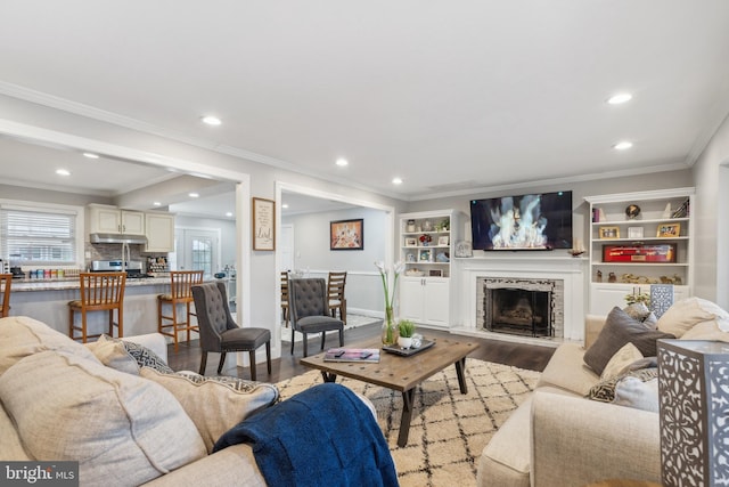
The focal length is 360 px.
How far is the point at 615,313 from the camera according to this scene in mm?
2564

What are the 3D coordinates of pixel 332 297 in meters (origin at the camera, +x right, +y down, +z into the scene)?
(-0.56, 0.92, 6.16)

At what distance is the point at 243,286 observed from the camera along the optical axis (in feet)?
13.0

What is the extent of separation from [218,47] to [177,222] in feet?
26.3

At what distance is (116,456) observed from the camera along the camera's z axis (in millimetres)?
812

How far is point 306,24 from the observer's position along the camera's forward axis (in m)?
1.83

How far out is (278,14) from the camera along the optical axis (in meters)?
1.75

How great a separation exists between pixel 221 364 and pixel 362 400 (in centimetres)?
290

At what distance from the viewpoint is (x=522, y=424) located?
66.9 inches

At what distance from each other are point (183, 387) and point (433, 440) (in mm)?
1837

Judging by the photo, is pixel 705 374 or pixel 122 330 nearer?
pixel 705 374

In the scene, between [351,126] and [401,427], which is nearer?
[401,427]

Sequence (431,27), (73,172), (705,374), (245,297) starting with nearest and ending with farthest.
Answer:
(705,374)
(431,27)
(245,297)
(73,172)

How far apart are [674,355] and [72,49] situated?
3049 millimetres

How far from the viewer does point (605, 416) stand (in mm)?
1203

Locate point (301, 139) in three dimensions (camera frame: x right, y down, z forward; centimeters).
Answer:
(-64, -104, 359)

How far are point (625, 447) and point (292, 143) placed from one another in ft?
11.3

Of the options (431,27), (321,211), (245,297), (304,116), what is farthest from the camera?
(321,211)

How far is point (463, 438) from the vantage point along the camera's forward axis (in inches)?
95.7

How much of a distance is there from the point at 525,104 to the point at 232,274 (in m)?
8.49

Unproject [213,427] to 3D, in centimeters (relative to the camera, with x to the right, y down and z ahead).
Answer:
(-45, 55, 106)

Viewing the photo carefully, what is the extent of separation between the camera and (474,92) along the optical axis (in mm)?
2551
